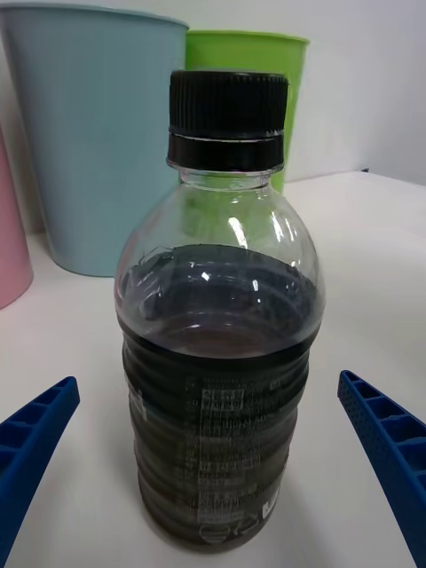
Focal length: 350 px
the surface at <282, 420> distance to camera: 12 cm.
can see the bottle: YES.
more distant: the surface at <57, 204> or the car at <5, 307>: Not visible.
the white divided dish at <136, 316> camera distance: White divided dish not found.
